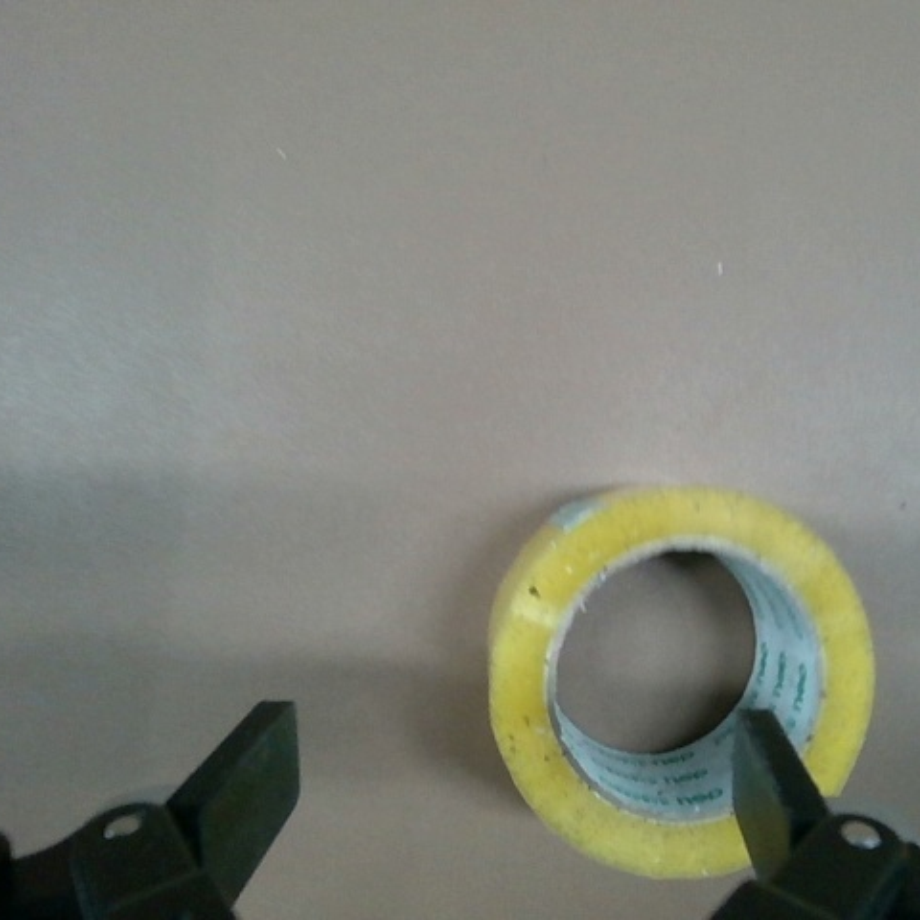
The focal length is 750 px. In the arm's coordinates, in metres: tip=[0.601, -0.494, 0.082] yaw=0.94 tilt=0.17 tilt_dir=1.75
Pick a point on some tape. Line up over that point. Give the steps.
Tape: pixel (577, 804)
Where the gripper would land: (509, 703)
Offset right in the image ≈ 0.018 m
Offset up in the image ≈ -0.029 m
Image right, in the arm's axes = (cos(yaw), sin(yaw)) = (cos(0.94), sin(0.94)) = (0.590, 0.808)
Image up, in the arm's axes = (-sin(yaw), cos(yaw)) = (-0.808, 0.590)
Move = offset right × image right + offset up × image up = 0.018 × (0.590, 0.808) + (-0.029) × (-0.808, 0.590) = (0.034, -0.003) m
New position = tip + move = (0.601, -0.494) + (0.034, -0.003) = (0.635, -0.497) m
Distance to move = √(0.034² + (-0.003)²) = 0.034 m
Lined up already (within 0.02 m)? 0.034 ≥ 0.02, so no
